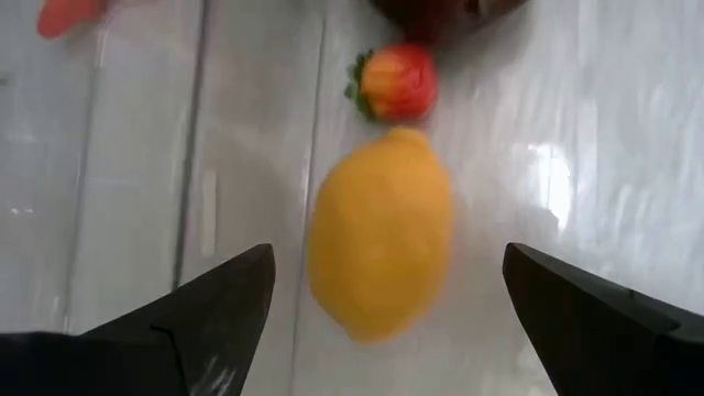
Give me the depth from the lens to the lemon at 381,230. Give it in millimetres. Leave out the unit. 108
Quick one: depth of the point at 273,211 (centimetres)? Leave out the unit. 17.6
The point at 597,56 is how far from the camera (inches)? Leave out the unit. 5.5
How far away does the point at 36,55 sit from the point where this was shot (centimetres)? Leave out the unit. 23.6
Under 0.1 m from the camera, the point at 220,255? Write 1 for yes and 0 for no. 0
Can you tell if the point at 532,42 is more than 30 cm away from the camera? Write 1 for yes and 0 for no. 0
